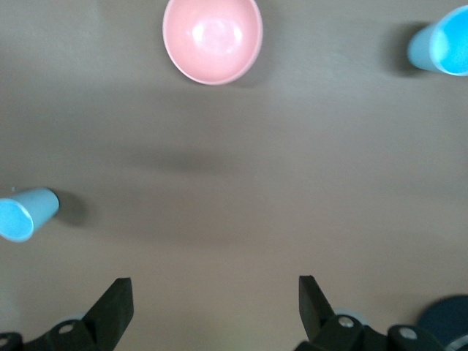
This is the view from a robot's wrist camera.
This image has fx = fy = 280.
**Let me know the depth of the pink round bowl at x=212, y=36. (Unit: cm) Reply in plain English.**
It's 41.7 cm away.

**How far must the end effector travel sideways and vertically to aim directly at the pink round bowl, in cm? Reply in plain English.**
2.1 cm left and 23.6 cm up, roughly.

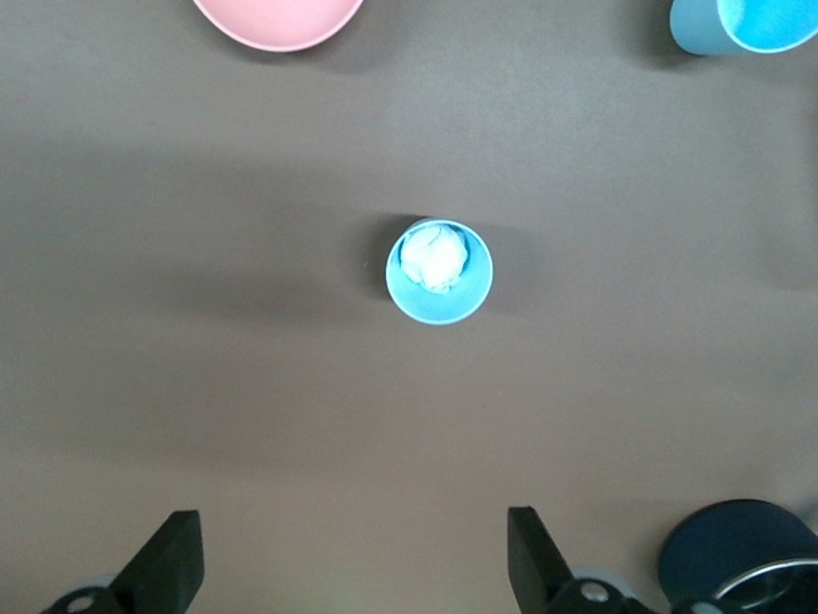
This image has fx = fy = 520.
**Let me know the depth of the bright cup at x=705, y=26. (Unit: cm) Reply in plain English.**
It's 34.0 cm away.

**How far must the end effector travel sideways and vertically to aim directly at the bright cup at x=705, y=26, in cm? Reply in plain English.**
22.0 cm right and 23.5 cm up, roughly.

